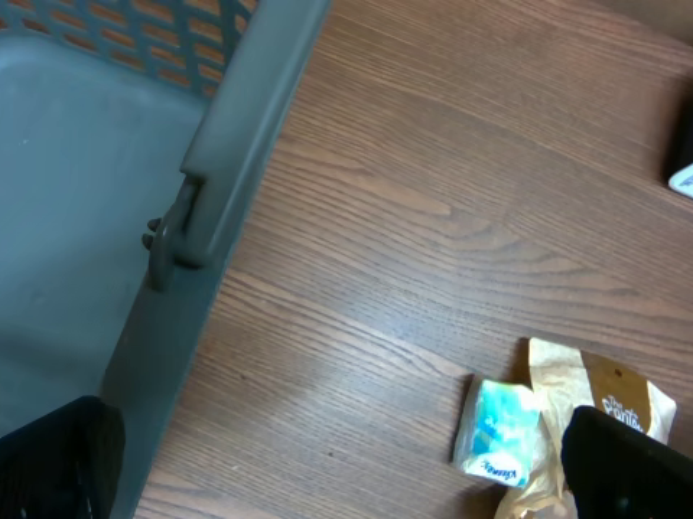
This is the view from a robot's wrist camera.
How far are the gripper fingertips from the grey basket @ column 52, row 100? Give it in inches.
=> 14.4
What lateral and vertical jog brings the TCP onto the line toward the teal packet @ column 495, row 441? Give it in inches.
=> right 4.7, then down 8.0
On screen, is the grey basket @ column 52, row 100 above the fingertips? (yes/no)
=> yes
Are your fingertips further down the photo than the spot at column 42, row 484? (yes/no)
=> no
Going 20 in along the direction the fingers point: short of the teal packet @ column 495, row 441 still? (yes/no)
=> no
